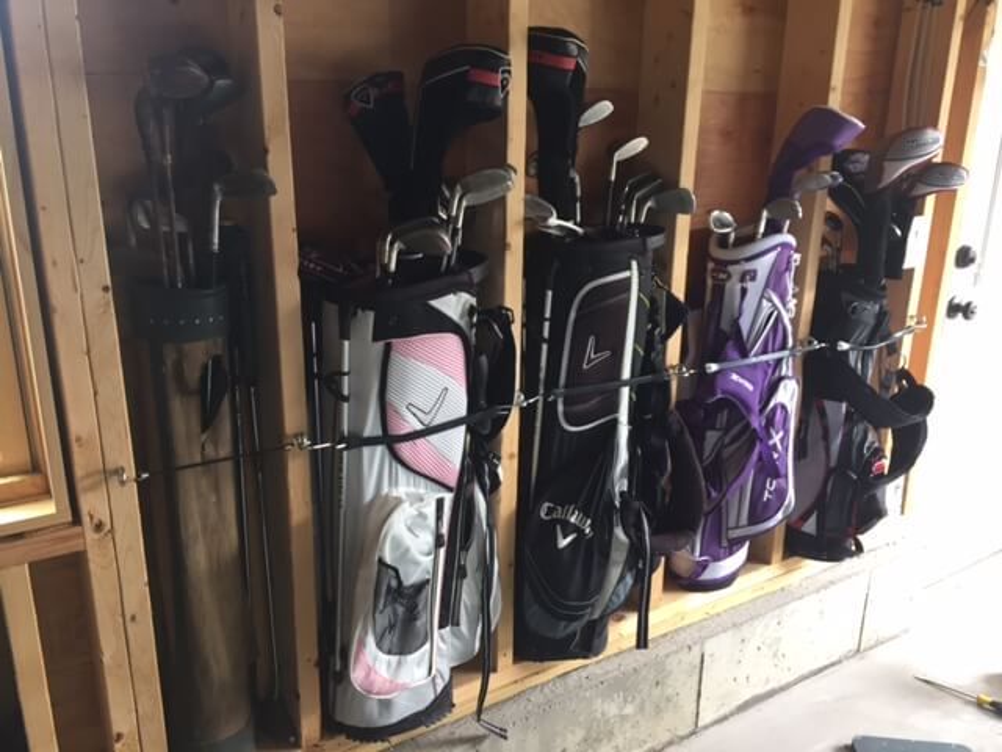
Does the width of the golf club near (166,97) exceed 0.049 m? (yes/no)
yes
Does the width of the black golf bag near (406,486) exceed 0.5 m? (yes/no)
no
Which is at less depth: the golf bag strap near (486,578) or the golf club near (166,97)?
the golf club
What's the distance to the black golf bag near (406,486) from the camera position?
about 2.51 m
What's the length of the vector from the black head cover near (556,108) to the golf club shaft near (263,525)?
about 0.96 m
